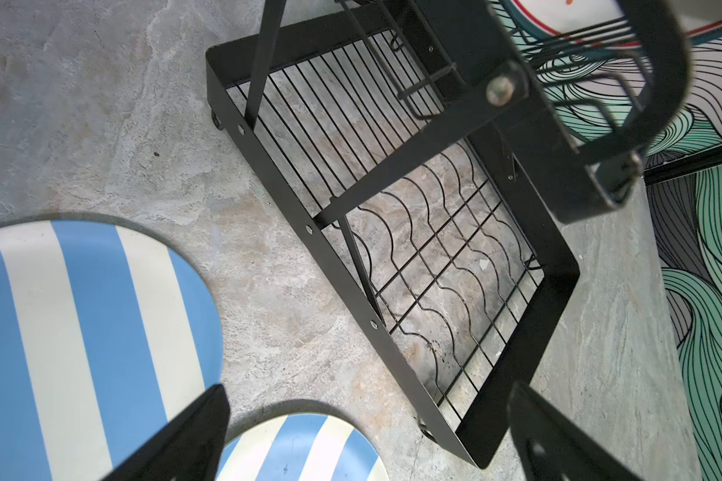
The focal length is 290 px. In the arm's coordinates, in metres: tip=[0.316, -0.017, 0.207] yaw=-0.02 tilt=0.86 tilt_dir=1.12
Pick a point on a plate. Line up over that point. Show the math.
Plate: at (306, 445)
Spot straight below the gripper: (274, 344)
Error right in the image ~ 0.036 m
Error up in the image ~ -0.080 m
Image right, in the arm's axes = (cos(yaw), sin(yaw)) = (cos(-0.02), sin(-0.02)) = (1.000, -0.020)
Image up, in the arm's axes = (-sin(yaw), cos(yaw)) = (0.020, 1.000)
Move = error right * image right + error up * image up = 0.036 * (1.000, -0.020) + (-0.080) * (0.020, 1.000) = (0.034, -0.081) m
New position = tip + move = (0.316, -0.017) + (0.034, -0.081) = (0.350, -0.098) m
Distance to move = sqrt(0.034**2 + (-0.081)**2) = 0.088 m
Lined up to begin with (within 0.02 m)? 0.088 >= 0.02, so no
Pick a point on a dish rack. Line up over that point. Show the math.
Dish rack: at (338, 116)
Spot straight below the gripper: (274, 344)
Error right in the image ~ 0.049 m
Error up in the image ~ 0.233 m
Image right, in the arm's axes = (cos(yaw), sin(yaw)) = (cos(-0.02), sin(-0.02)) = (1.000, -0.020)
Image up, in the arm's axes = (-sin(yaw), cos(yaw)) = (0.020, 1.000)
Move = error right * image right + error up * image up = 0.049 * (1.000, -0.020) + 0.233 * (0.020, 1.000) = (0.054, 0.232) m
New position = tip + move = (0.316, -0.017) + (0.054, 0.232) = (0.370, 0.215) m
Distance to move = sqrt(0.054**2 + 0.232**2) = 0.238 m
Lined up to begin with (within 0.02 m)? 0.238 >= 0.02, so no
